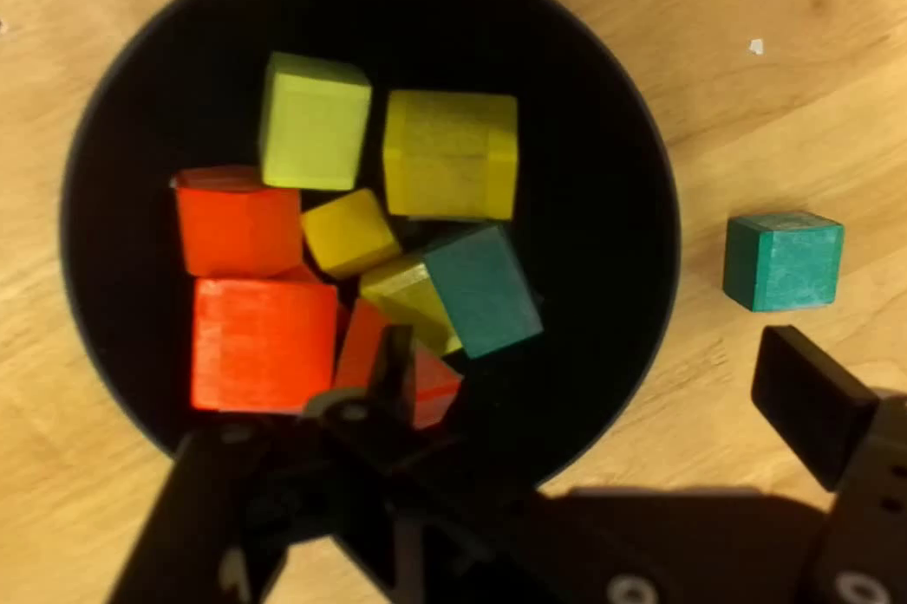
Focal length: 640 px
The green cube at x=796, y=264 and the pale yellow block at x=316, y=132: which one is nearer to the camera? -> The pale yellow block.
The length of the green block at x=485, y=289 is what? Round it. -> Somewhere around 4 cm.
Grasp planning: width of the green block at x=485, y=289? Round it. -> I'd say 3 cm.
